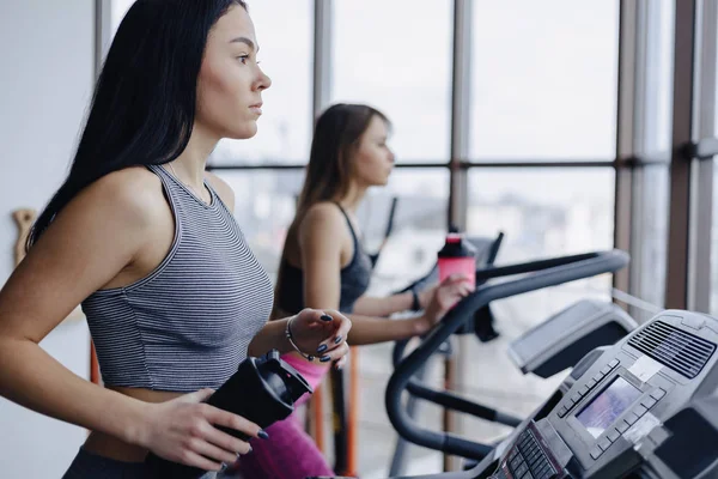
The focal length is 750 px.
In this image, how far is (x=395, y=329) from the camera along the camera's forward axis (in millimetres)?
2012

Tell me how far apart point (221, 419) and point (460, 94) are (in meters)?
2.68

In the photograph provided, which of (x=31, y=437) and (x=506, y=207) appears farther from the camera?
(x=506, y=207)

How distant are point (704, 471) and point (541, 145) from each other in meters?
2.70

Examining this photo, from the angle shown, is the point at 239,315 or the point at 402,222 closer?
the point at 239,315

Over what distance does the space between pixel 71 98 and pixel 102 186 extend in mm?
2089

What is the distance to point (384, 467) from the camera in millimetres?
4117

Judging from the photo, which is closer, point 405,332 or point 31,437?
point 405,332

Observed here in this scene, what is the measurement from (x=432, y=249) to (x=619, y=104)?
115 centimetres

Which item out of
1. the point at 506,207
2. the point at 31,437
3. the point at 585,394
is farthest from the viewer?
the point at 506,207

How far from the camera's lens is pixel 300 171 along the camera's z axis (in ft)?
12.6

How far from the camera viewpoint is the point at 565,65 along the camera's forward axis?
3.32 meters

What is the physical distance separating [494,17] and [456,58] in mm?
258

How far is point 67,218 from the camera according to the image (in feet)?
3.26

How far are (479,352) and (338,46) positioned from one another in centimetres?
164

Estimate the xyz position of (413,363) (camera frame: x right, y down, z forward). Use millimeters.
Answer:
(121, 276, 1680)

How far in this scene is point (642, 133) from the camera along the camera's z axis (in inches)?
122

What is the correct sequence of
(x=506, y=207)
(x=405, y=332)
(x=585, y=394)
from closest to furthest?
(x=585, y=394) < (x=405, y=332) < (x=506, y=207)

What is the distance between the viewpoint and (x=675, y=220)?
2496 millimetres

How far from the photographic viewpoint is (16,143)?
2.68 metres

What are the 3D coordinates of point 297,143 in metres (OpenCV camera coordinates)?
(-0.32, -0.49, 3.87)

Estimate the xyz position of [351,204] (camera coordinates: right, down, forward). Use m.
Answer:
(-0.02, -0.11, 2.25)

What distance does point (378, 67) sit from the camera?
12.0 ft
